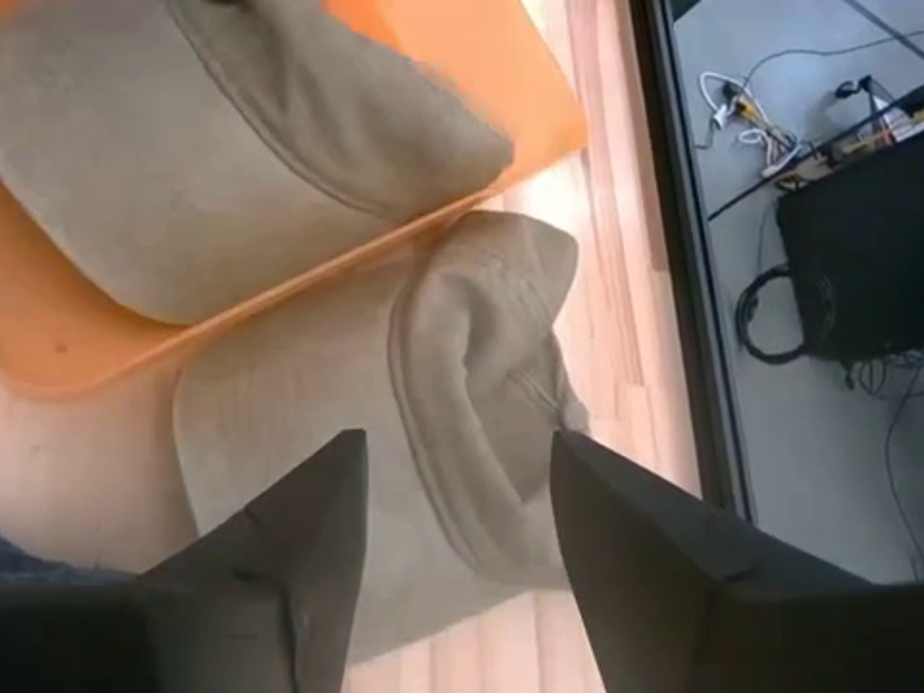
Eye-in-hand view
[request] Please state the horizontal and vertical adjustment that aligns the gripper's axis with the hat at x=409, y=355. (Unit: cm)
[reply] Left: 1.1 cm; down: 2.5 cm
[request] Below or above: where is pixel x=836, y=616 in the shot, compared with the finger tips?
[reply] Below
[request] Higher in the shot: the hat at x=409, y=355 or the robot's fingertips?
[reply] The hat at x=409, y=355
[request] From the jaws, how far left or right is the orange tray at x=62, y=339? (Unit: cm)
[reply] Left: 12.8 cm
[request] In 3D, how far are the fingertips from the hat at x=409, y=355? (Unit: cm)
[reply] About 11.7 cm
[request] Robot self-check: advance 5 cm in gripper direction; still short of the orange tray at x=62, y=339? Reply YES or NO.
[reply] YES
